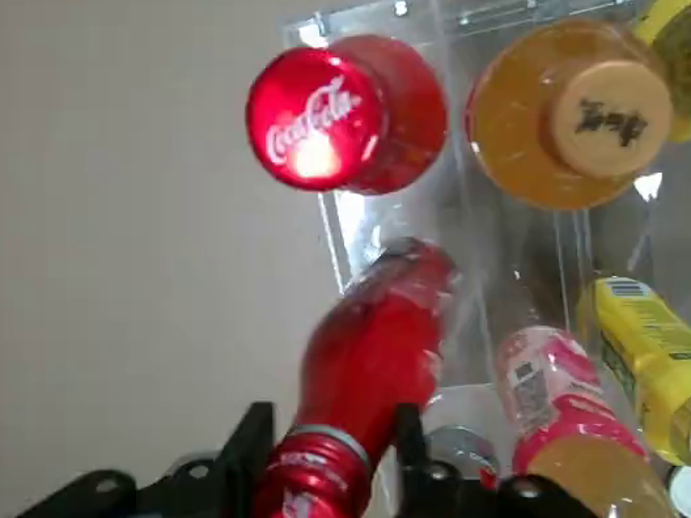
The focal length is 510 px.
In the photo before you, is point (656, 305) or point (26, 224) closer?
point (656, 305)

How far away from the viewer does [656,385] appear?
0.903 ft

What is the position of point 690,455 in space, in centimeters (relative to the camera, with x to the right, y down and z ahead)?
(17.9, 10.2, 25.4)

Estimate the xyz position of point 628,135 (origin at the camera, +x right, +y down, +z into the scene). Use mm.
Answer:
(71, -31, 125)

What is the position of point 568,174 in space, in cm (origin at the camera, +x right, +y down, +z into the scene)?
(7.1, -2.7, 16.0)

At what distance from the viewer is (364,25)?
0.844 feet

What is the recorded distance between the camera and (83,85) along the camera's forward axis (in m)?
0.462

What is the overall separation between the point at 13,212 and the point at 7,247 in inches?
1.57

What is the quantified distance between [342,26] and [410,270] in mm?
128

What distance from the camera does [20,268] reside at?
0.527 m

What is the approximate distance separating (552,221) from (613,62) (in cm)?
31.2

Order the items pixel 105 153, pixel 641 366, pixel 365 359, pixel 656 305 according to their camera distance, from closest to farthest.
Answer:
pixel 365 359, pixel 641 366, pixel 656 305, pixel 105 153

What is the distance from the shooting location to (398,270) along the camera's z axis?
0.780 feet

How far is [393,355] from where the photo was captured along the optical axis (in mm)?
174

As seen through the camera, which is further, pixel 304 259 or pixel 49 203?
pixel 49 203

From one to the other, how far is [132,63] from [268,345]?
0.283m

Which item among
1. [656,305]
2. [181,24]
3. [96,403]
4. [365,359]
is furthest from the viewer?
[96,403]

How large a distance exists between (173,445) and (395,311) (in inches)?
17.68

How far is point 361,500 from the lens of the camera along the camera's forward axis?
12.9 centimetres

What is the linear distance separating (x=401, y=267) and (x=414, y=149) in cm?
10.8

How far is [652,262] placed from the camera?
41.1 cm

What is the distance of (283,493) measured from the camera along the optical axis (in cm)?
12.4

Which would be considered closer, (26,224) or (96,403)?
(26,224)
